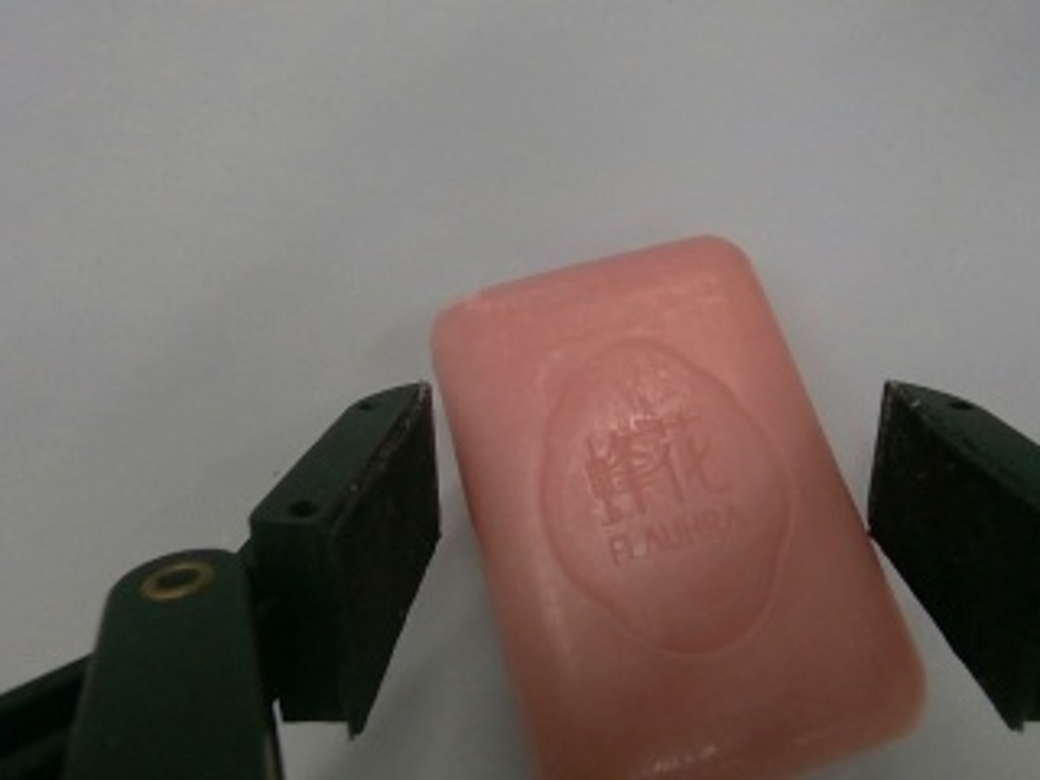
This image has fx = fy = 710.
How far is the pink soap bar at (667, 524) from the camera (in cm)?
9.9
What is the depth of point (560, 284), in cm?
10.9
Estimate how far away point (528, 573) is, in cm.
9.4
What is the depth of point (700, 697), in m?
0.088
